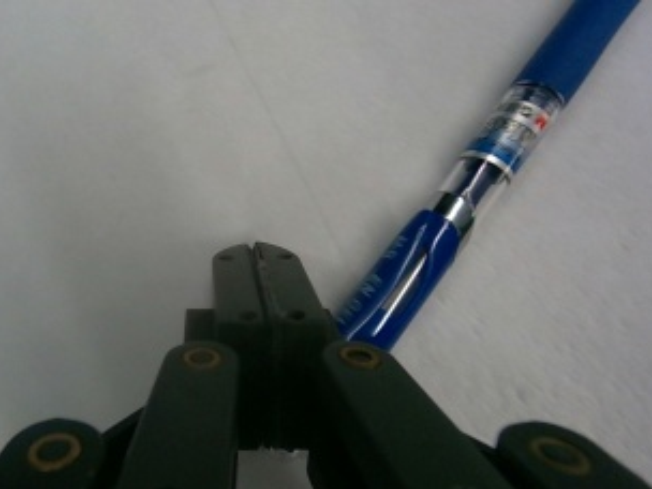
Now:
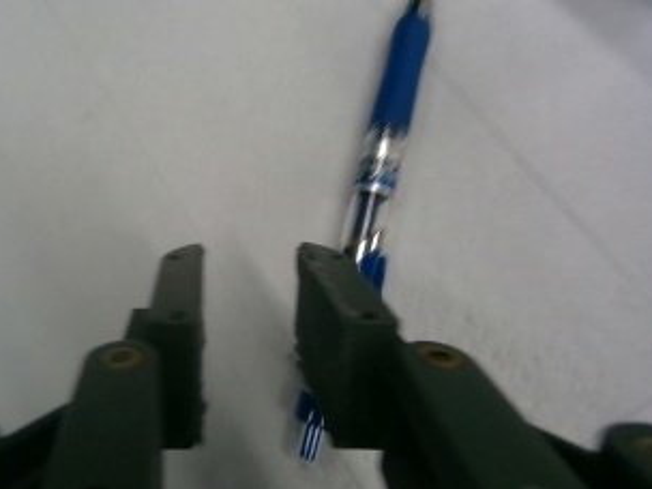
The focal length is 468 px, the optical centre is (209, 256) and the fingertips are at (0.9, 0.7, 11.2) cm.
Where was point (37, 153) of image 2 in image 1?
[133, 111]
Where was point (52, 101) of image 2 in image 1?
[159, 45]
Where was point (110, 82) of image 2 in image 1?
[237, 28]
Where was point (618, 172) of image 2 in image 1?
out of view
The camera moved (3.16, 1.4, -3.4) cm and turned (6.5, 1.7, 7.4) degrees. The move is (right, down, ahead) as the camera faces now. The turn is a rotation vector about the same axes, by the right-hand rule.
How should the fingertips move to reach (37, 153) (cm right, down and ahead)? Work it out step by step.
Same point in image 1: (133, 111)
Lens distortion: small
Corrected for the turn = (133, 111) rotated by (-6.5, -1.7, -7.4) degrees = (107, 178)
Parallax in x = 107 - 37 = 70 px
Pixels from centre = 107 - 209 = -102 px
Depth = (focal length * move right - pixels from centre * move ahead) / parallax = (468 * 3.16 - (-102) * (-3.4)) / 70 = (1478.88 - 346.8) / 70 = 1132.08 / 70 = 16.2 cm
Right of the camera = (x - centre x) * depth / focal length = (37 - 209) * 16.2 / 468 = -6.0 cm
Down from the camera = (y - centre y) * depth / focal length = (153 - 256) * 16.2 / 468 = -3.6 cm
Offset = (right, down, depth) - fingertips = (-6.0, -3.6, 16.2) - (0.9, 0.7, 11.2) = (-6.9, -4.3, 5.0) cm
Between the fingers? no
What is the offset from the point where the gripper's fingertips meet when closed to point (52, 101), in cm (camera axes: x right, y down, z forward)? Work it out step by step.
Same point in image 1: (159, 45)
Lens distortion: small
Corrected for the turn = (159, 45) rotated by (-6.5, -1.7, -7.4) degrees = (125, 114)
Parallax in x = 125 - 52 = 73 px
Pixels from centre = 125 - 209 = -84 px
Depth = (focal length * move right - pixels from centre * move ahead) / parallax = (468 * 3.16 - (-84) * (-3.4)) / 73 = (1478.88 - 285.6) / 73 = 1193.28 / 73 = 16.3 cm
Right of the camera = (x - centre x) * depth / focal length = (52 - 209) * 16.3 / 468 = -5.5 cm
Down from the camera = (y - centre y) * depth / focal length = (101 - 256) * 16.3 / 468 = -5.4 cm
Offset = (right, down, depth) - fingertips = (-5.5, -5.4, 16.3) - (0.9, 0.7, 11.2) = (-6.4, -6.1, 5.1) cm
Between the fingers? no
